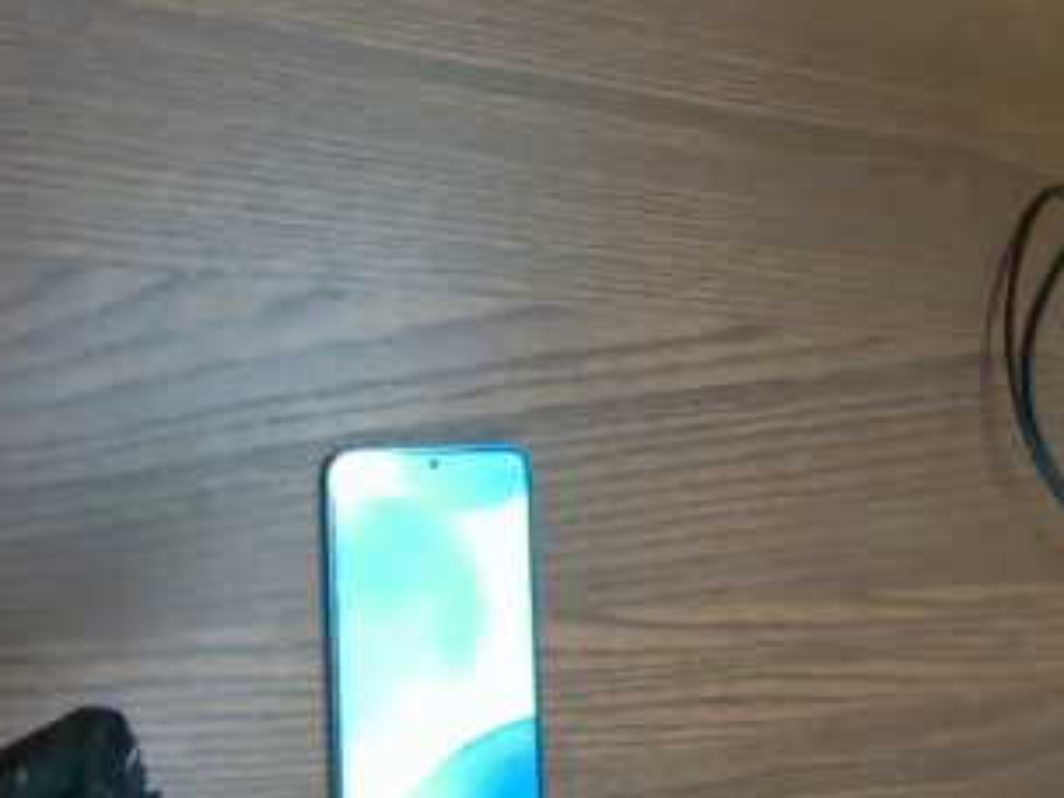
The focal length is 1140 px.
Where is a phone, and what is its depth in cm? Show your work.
Pixel: (432, 558)
Edges: (332, 681), (538, 674)
Apparent size = √((538 − 332)² + (681 − 674)²) = 206 px
True size ≈ 7.4 cm
Depth = focal length × true size ÷ apparent size = 1140 × 7.4 ÷ 206 = 41.0 cm
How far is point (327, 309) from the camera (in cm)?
40.6
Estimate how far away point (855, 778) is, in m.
0.510
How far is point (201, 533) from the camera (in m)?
0.378
